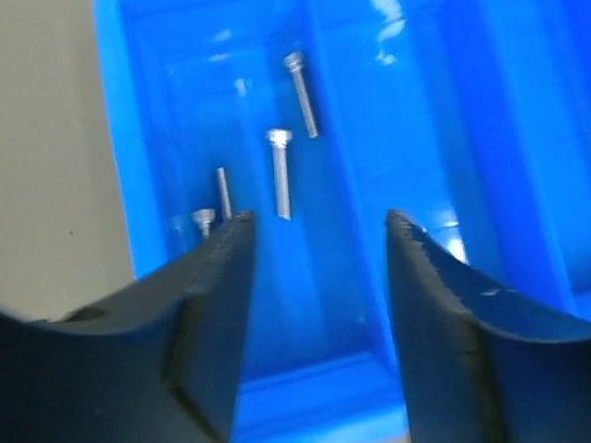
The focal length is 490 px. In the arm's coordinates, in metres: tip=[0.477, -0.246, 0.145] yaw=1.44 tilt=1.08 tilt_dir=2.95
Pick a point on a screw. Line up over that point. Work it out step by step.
Screw: at (279, 139)
Where the gripper would land: (298, 239)
Offset right in the image ≈ -0.011 m
Offset up in the image ≈ 0.053 m
Image right, in the arm's axes = (cos(yaw), sin(yaw)) = (cos(1.44), sin(1.44)) = (0.130, 0.991)
Image up, in the arm's axes = (-sin(yaw), cos(yaw)) = (-0.991, 0.130)
Move = offset right · image right + offset up · image up = -0.011 · (0.130, 0.991) + 0.053 · (-0.991, 0.130) = (-0.054, -0.004) m
Goal = tip + move = (0.477, -0.246) + (-0.054, -0.004) = (0.423, -0.250) m
Distance to move = √((-0.054)² + (-0.004)²) = 0.054 m
Lined up already (within 0.02 m)? 0.054 ≥ 0.02, so no
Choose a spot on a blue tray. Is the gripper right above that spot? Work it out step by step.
Blue tray: at (590, 151)
Where the gripper would land: (298, 239)
Offset right in the image ≈ 0.171 m
Offset up in the image ≈ 0.051 m
Image right, in the arm's axes = (cos(yaw), sin(yaw)) = (cos(1.44), sin(1.44)) = (0.130, 0.991)
Image up, in the arm's axes = (-sin(yaw), cos(yaw)) = (-0.991, 0.130)
Move = offset right · image right + offset up · image up = 0.171 · (0.130, 0.991) + 0.051 · (-0.991, 0.130) = (-0.028, 0.176) m
Goal = tip + move = (0.477, -0.246) + (-0.028, 0.176) = (0.449, -0.070) m
Distance to move = √((-0.028)² + 0.176²) = 0.178 m
Lined up (within 0.02 m)? 0.178 ≥ 0.02, so no
